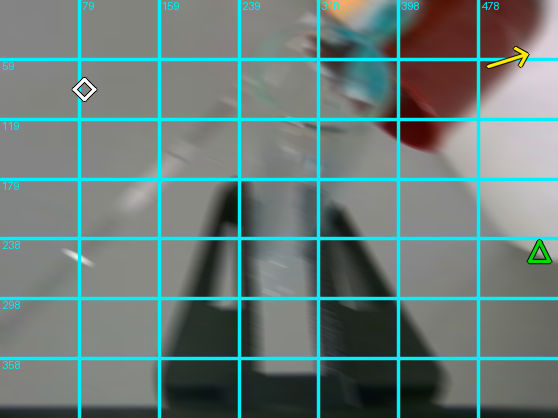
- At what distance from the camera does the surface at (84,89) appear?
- 363 mm
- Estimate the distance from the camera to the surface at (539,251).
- 475 mm
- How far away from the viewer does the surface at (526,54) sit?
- 262 mm
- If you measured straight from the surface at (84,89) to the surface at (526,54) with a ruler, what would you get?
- 376 mm
